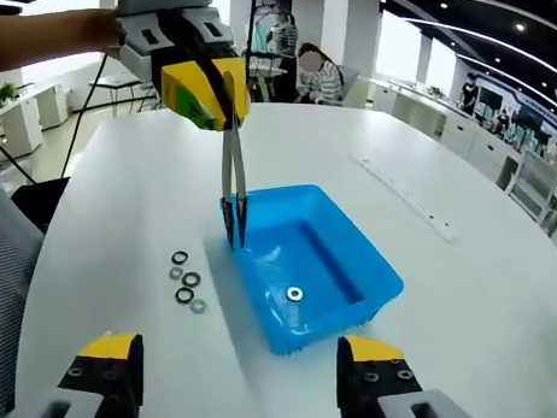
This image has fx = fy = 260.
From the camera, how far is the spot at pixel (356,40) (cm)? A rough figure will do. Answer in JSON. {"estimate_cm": 340}
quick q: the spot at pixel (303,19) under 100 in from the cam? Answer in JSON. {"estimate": false}
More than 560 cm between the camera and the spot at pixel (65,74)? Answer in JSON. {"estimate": false}
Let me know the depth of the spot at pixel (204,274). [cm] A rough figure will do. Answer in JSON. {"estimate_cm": 24}
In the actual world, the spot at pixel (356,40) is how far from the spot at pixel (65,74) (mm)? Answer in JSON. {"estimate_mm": 4807}
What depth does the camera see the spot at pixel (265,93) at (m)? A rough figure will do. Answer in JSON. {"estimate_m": 2.32}
